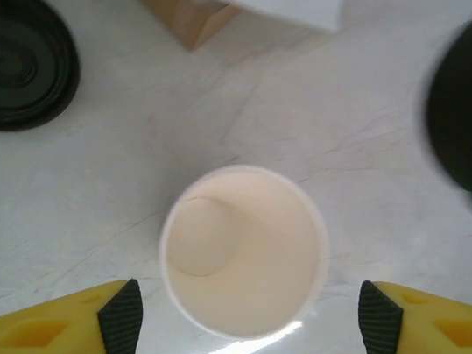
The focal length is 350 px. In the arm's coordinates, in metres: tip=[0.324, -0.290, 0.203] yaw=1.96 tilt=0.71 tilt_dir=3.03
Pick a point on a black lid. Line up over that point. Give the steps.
Black lid: pixel (26, 63)
Spot straight below the gripper: (155, 251)
Error right in the image ≈ -0.091 m
Error up in the image ≈ 0.125 m
Image right, in the arm's axes = (cos(yaw), sin(yaw)) = (cos(1.96), sin(1.96)) = (-0.379, 0.925)
Image up, in the arm's axes = (-sin(yaw), cos(yaw)) = (-0.925, -0.379)
Move = error right * image right + error up * image up = -0.091 * (-0.379, 0.925) + 0.125 * (-0.925, -0.379) = (-0.081, -0.132) m
Goal = tip + move = (0.324, -0.290) + (-0.081, -0.132) = (0.243, -0.422) m
Distance to move = sqrt((-0.081)^2 + (-0.132)^2) = 0.155 m
Already lined up (within 0.02 m)? 0.155 >= 0.02, so no
